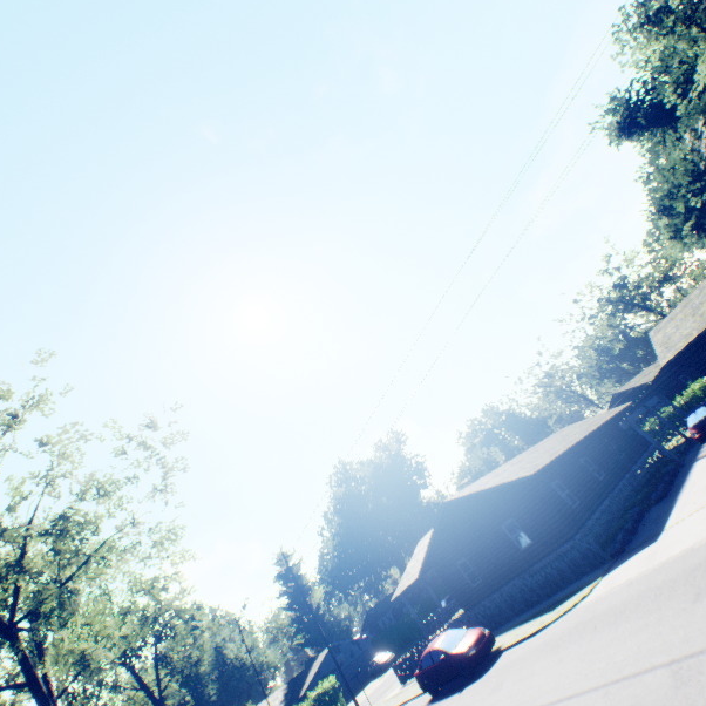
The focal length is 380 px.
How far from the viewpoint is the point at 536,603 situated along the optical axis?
17730mm

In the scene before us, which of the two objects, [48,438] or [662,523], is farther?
[48,438]

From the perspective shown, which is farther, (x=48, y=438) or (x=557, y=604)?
(x=48, y=438)

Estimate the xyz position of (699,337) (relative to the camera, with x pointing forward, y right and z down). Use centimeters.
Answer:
(1998, 1885, -84)

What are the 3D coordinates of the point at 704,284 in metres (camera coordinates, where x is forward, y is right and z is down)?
(22.79, 21.73, -4.21)

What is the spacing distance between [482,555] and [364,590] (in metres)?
63.9

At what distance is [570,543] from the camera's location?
1878cm

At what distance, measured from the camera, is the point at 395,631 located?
2050 inches

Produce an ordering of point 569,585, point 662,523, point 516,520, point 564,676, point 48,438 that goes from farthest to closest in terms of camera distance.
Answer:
point 516,520 → point 48,438 → point 569,585 → point 662,523 → point 564,676

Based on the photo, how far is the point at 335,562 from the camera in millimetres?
70359

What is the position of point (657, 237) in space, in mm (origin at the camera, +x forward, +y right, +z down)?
(41516, 34138, -12866)

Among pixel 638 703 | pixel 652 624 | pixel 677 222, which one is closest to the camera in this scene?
pixel 638 703

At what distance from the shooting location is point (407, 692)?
21.7 m

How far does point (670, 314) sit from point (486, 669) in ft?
78.1

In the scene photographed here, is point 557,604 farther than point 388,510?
No

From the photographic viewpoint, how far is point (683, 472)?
1992cm

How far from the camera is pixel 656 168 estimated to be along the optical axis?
38.6m

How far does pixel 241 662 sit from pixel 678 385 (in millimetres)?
82435

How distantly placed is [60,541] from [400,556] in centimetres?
6646

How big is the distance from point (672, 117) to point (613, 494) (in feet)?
121

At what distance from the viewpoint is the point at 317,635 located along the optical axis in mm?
62692

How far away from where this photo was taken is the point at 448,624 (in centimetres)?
2531

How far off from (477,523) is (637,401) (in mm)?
12186
